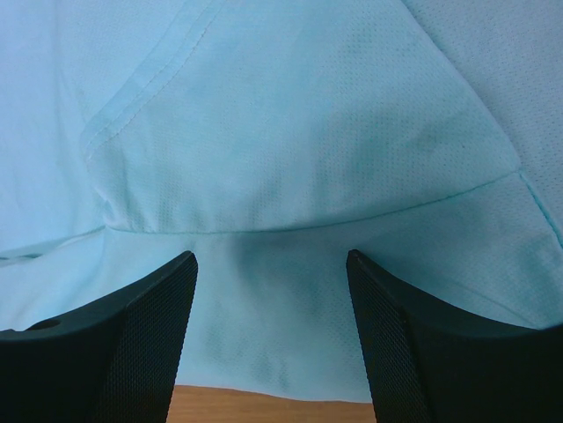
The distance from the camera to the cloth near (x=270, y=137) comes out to 14.9 centimetres.
